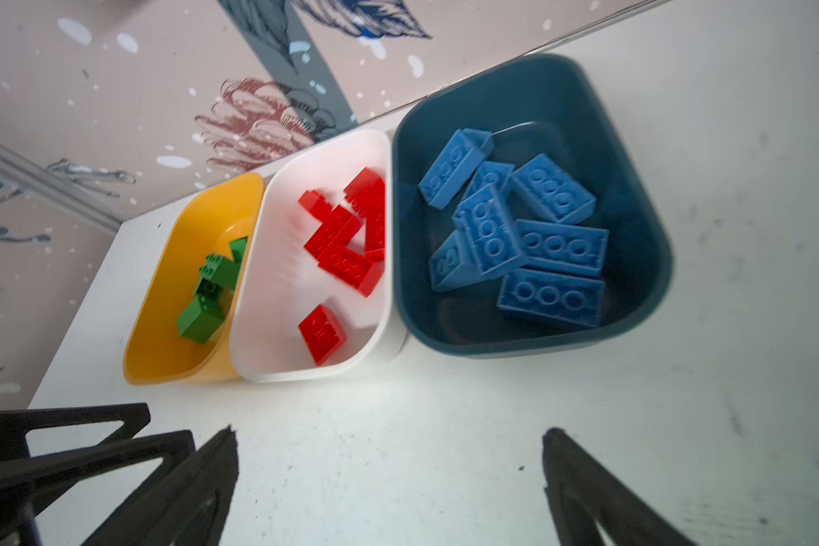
### Closer to the jaws, the small blue plastic studded brick at (469, 146) or is it the dark teal plastic tub at (533, 99)?
the small blue plastic studded brick

### How deep is the blue oblong lego at (551, 298) relative to the fingertips, in the gripper's pointing direction?
12.7cm

### The white plastic tub at (284, 287) — how far ahead of the fingertips along the approach axis?
24.1cm

